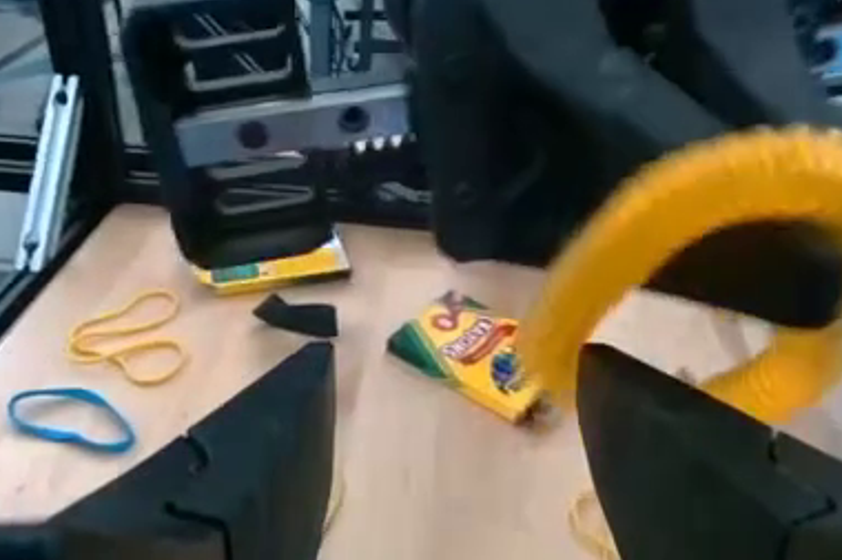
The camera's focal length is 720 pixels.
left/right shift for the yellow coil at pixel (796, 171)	32 mm right
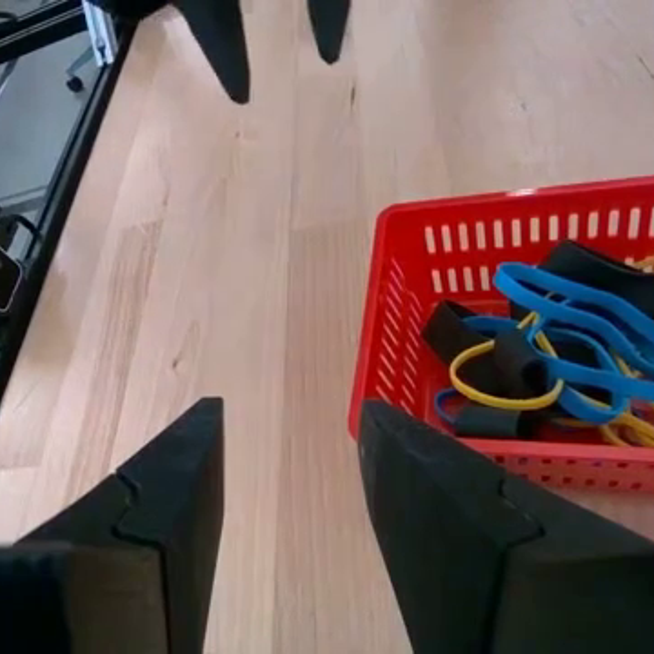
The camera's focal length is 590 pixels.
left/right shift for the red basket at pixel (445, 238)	78 mm right
